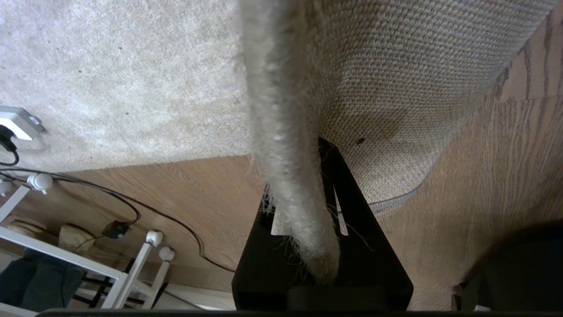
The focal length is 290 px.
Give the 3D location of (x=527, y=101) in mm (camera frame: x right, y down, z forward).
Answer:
(277, -69, 320)

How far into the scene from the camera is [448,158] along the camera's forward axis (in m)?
0.418

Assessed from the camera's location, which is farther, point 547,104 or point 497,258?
point 497,258

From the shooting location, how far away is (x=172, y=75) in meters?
0.384

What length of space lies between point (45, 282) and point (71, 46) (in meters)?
1.197

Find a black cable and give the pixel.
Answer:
(132, 207)

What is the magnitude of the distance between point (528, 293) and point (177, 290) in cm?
171.5

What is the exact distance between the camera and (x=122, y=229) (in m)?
0.985

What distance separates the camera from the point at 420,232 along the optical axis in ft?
1.983

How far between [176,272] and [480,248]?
1.360 meters

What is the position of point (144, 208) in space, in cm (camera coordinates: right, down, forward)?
(-40.5, 13.4, 83.2)

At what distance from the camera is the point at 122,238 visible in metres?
1.153

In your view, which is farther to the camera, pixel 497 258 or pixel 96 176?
pixel 96 176

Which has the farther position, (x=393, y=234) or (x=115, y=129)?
(x=393, y=234)

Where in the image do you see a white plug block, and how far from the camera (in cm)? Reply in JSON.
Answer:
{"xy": [17, 123], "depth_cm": 51.6}

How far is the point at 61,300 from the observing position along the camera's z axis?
112.3 centimetres

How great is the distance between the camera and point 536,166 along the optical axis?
1.295ft

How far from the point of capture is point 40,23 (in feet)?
1.167

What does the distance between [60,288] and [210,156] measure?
43.89 inches
